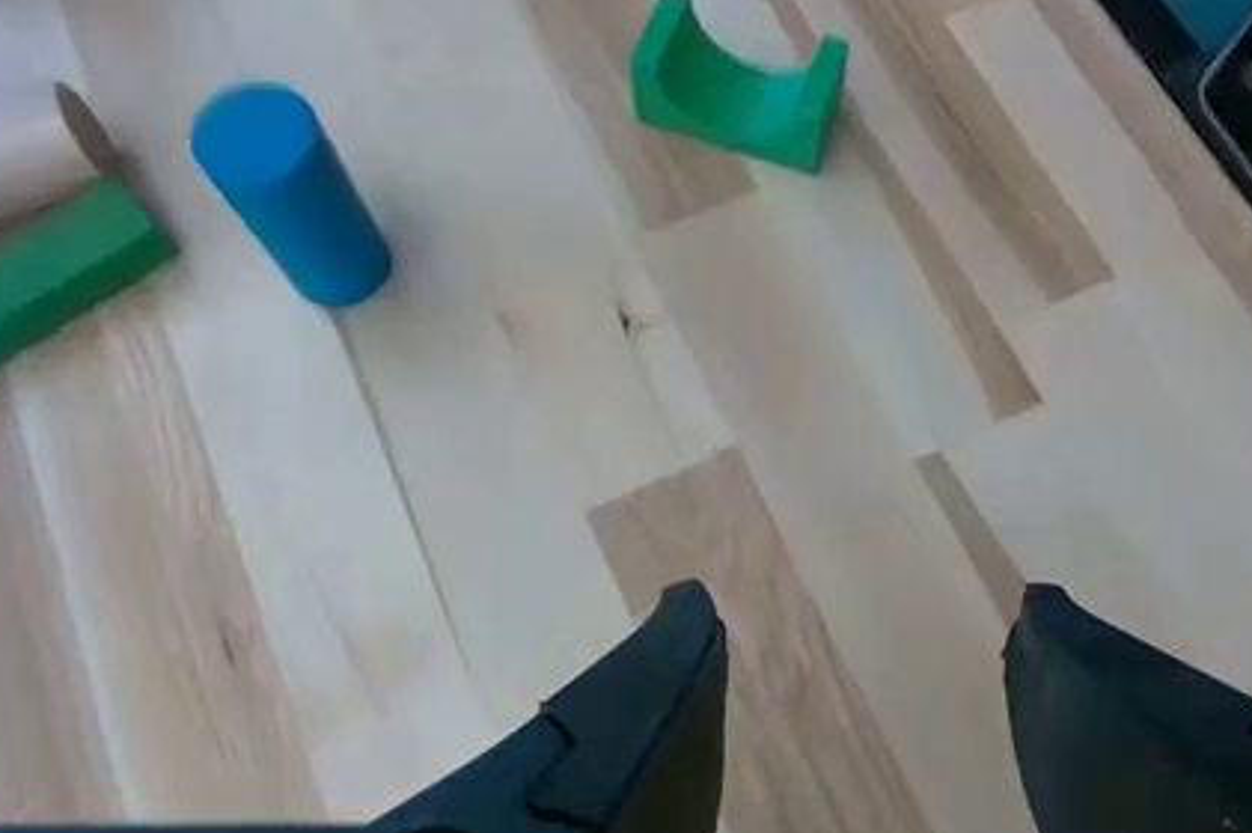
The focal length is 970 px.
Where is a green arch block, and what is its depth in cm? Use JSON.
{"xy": [753, 108], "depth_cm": 29.8}
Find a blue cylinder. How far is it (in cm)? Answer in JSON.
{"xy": [260, 144], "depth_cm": 22.7}
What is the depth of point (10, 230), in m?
0.281
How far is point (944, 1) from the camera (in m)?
0.328
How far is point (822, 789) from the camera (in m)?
0.243
